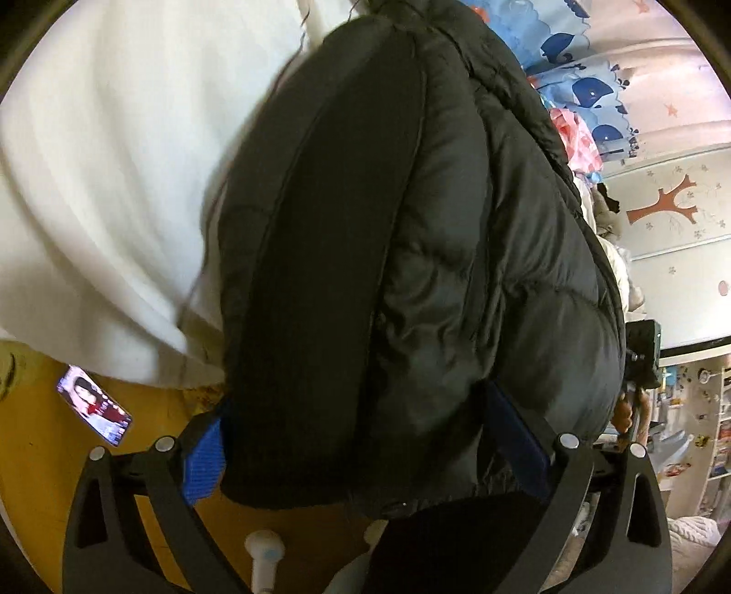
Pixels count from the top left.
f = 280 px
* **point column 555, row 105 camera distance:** 75 centimeters.
